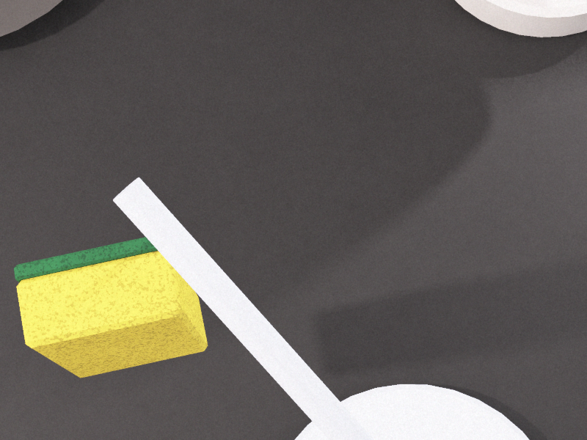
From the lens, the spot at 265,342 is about 0.425m away.
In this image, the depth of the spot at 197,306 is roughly 0.529m.
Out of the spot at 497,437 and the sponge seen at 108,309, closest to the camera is the sponge seen at 108,309.
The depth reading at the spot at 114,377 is 0.657m.
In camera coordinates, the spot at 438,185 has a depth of 0.677m.
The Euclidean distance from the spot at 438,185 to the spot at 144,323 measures 0.267m.
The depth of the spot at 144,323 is 0.454m.
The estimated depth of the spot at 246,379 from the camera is 0.654m.
